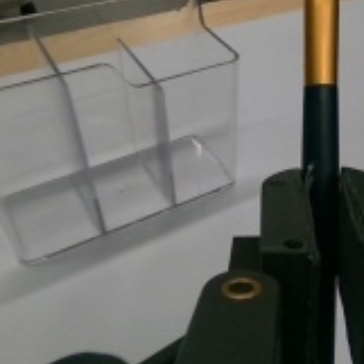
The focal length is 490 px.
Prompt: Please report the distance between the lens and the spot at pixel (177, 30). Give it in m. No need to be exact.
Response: 0.27 m

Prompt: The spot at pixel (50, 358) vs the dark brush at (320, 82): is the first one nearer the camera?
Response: No

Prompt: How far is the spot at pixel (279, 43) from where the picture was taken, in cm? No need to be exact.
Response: 43 cm

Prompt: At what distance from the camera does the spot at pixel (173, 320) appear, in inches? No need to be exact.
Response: 9 in

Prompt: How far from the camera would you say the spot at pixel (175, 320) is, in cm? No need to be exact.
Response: 24 cm

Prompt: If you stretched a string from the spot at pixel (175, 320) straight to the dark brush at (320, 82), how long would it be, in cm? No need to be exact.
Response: 17 cm

